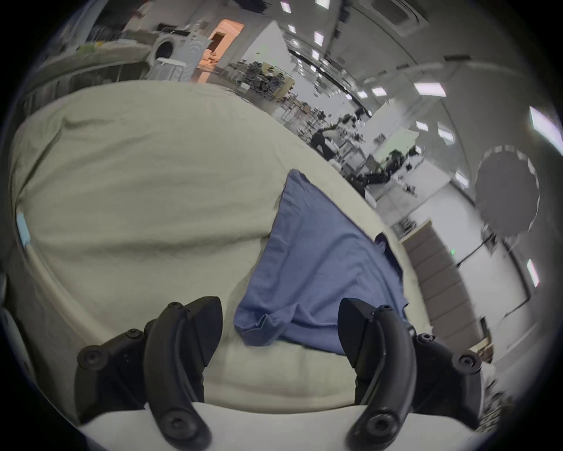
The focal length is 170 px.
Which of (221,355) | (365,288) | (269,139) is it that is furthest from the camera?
(269,139)

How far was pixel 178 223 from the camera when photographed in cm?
16.5

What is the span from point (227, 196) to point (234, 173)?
2.80 inches

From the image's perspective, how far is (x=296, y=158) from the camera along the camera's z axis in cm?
59.6

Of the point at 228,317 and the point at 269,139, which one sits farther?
the point at 269,139

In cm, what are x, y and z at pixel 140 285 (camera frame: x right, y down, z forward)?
(-12.4, 5.2, 10.6)

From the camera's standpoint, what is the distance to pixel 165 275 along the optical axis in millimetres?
128

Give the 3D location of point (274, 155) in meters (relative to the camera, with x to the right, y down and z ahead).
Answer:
(-0.022, -0.211, 0.466)

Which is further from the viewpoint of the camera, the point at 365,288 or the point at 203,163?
the point at 365,288

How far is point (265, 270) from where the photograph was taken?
0.205m

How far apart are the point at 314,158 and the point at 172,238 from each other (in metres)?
0.807

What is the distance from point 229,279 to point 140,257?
0.321 feet

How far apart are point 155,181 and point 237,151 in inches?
8.48

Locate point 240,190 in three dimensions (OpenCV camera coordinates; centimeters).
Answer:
(-6.8, -5.9, 26.8)

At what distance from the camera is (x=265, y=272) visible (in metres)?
0.204

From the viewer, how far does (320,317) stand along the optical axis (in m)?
0.220

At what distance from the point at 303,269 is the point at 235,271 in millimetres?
115

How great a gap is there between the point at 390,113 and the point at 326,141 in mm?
3585

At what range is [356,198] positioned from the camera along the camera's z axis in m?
0.906

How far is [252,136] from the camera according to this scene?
463 mm

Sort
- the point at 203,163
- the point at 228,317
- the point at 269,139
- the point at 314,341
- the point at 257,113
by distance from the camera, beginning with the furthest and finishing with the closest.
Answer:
the point at 257,113, the point at 269,139, the point at 203,163, the point at 314,341, the point at 228,317

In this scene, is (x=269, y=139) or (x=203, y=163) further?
(x=269, y=139)

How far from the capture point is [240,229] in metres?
0.220
